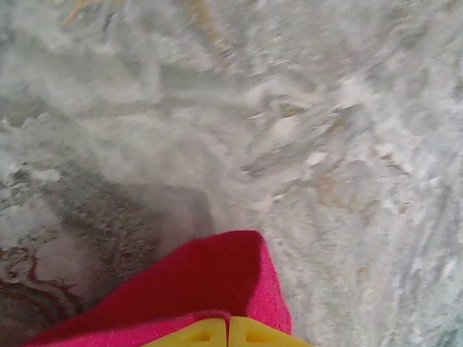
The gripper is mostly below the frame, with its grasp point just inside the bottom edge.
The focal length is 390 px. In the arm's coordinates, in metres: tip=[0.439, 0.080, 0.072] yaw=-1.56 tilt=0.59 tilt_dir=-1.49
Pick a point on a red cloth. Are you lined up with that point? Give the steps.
Red cloth: pixel (221, 275)
Going straight down, the gripper lands at: (138, 241)
Gap right in the picture ~ 0.021 m
Gap up in the picture ~ -0.010 m
Picture right, in the arm's axes = (cos(yaw), sin(yaw)) = (cos(-1.56), sin(-1.56)) = (0.011, -1.000)
Picture up, in the arm's axes = (-sin(yaw), cos(yaw)) = (1.000, 0.011)
Move = gap right * picture right + gap up * picture up = 0.021 * (0.011, -1.000) + (-0.010) * (1.000, 0.011) = (-0.010, -0.021) m
New position = tip + move = (0.439, 0.080) + (-0.010, -0.021) = (0.429, 0.059) m
Distance to move = sqrt((-0.010)**2 + (-0.021)**2) = 0.023 m
Lined up (within 0.02 m)? 0.023 >= 0.02, so no
